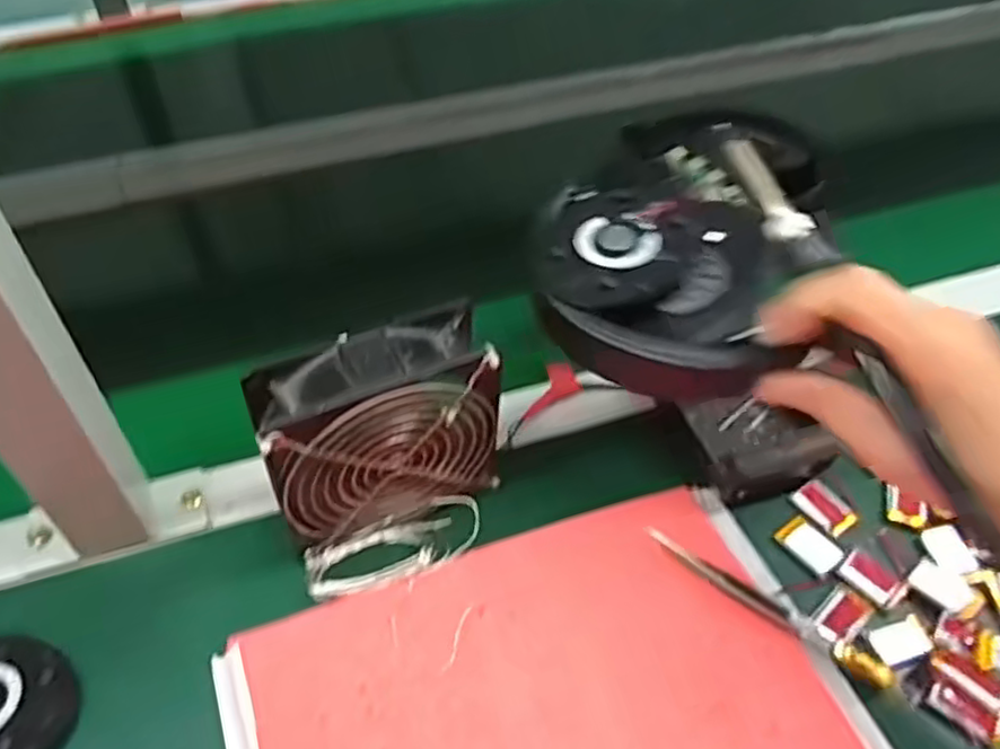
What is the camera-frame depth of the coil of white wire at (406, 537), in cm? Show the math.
Edges: (306, 583), (480, 514)
Actual size across the line of sight ≈ 10.2 cm
Size in the image = √((480 - 306)² + (583 - 514)²) = 187 px
Focal length ≈ 730 px
Distance from the camera = focal length · actual size / size in the image = 730 · 10.2 / 187 = 39.8 cm
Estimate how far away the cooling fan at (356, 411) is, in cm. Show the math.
Edges: (264, 465), (501, 388)
Actual size across the line of sight ≈ 13.0 cm
Size in the image = √((501 - 264)² + (465 - 388)²) = 249 px
Distance from the camera = focal length · actual size / size in the image = 730 · 13.0 / 249 = 38.1 cm
